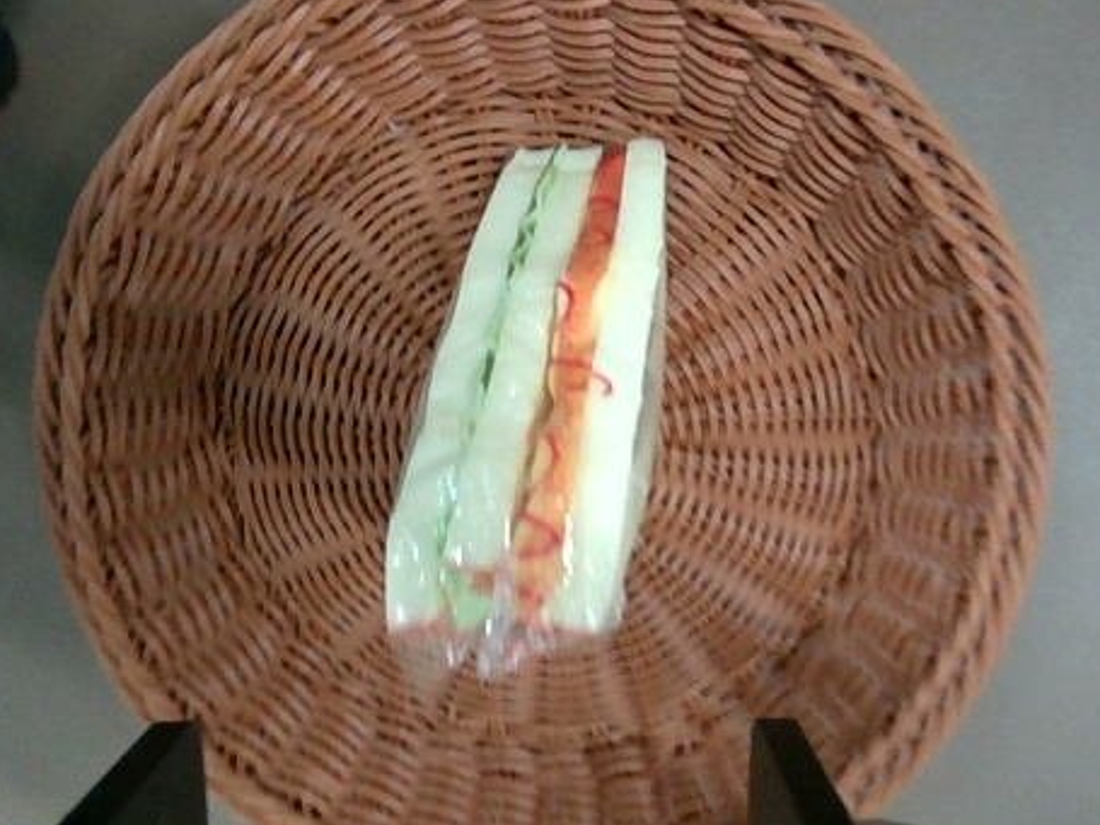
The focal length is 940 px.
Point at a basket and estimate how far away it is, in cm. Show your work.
Location: (883, 429)
Edges: (106, 665), (972, 172)
Apparent span = sqrt((972 - 106)^2 + (665 - 172)^2) = 996 px
Actual span ≈ 29.1 cm
Depth = focal length * actual span / apparent span = 940 * 29.1 / 996 = 27.5 cm
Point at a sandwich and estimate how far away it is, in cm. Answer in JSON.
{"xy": [537, 410], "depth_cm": 22.0}
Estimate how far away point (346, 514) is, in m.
0.316
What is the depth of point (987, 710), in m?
0.329
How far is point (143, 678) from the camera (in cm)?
28.8
